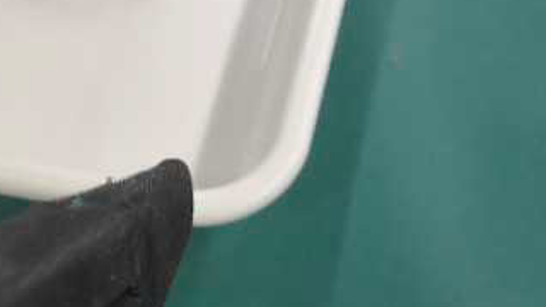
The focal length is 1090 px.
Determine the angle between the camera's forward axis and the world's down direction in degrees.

30°

